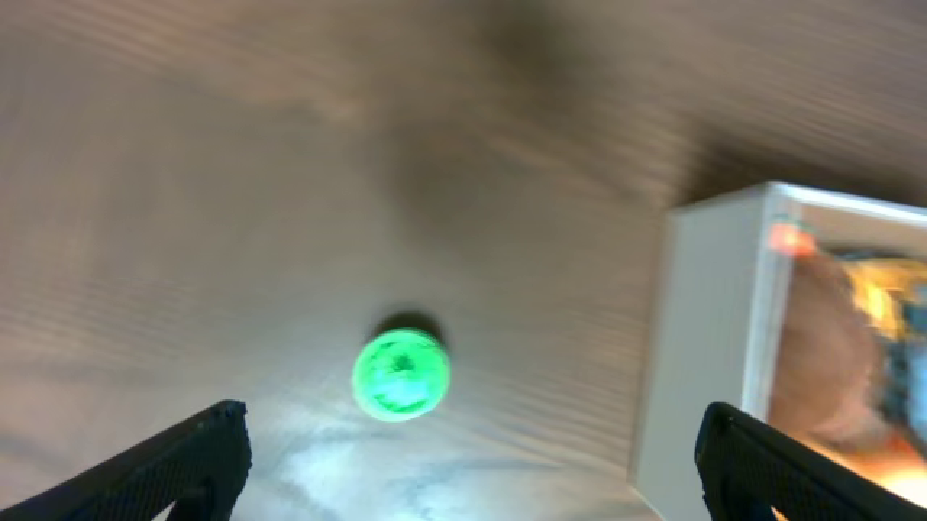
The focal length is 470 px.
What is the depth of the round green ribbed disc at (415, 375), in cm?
27.2
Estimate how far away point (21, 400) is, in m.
0.27
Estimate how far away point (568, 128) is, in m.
0.31
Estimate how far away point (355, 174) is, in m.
0.30
